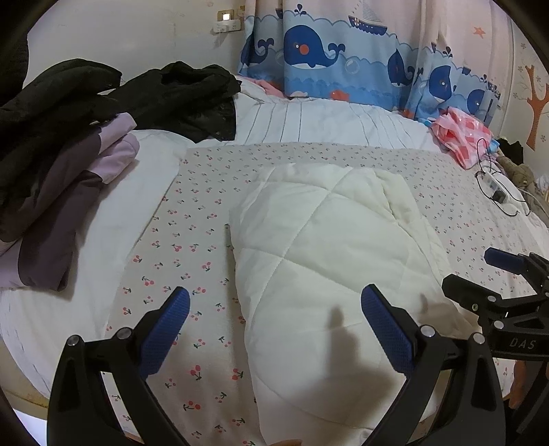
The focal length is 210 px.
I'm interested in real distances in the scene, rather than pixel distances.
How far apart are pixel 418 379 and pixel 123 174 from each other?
450mm

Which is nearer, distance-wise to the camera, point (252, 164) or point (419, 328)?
point (419, 328)

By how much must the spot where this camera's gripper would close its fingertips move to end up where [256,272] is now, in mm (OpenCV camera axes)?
(-15, 1, 42)

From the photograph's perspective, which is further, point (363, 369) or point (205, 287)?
point (205, 287)

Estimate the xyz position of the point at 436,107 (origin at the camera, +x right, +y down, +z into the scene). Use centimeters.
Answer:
(82.2, -62.5, 70.2)

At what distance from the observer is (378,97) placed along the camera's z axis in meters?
0.84

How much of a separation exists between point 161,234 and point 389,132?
2.739 ft

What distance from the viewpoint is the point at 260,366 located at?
0.402 ft

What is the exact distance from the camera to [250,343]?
0.459ft

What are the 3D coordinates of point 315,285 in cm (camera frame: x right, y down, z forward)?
(2.9, 4.0, 14.7)

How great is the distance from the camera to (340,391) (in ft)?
0.31

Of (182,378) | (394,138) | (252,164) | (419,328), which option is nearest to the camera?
(419,328)

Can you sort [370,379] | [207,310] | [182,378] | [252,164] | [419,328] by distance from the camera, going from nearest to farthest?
1. [419,328]
2. [370,379]
3. [182,378]
4. [207,310]
5. [252,164]

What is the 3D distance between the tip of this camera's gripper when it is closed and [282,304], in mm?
23

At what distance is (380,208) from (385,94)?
3.416ft

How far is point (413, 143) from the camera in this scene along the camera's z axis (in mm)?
650

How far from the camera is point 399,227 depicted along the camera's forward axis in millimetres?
193

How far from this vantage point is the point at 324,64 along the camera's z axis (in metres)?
0.76

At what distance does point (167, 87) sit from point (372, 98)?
3.087ft

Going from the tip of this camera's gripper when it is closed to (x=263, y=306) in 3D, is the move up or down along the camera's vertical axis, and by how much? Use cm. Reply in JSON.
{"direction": "down", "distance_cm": 2.3}

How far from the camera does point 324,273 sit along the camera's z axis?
5.99 inches

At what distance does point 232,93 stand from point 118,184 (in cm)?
53.6

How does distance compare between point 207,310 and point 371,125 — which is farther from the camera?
point 371,125

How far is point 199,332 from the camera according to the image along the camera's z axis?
221mm

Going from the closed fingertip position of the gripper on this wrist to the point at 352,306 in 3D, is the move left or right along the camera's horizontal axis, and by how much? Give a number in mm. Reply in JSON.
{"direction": "right", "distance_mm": 54}

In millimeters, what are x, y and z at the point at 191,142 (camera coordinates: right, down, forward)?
(-251, -259, 557)

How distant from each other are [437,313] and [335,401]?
0.11 meters
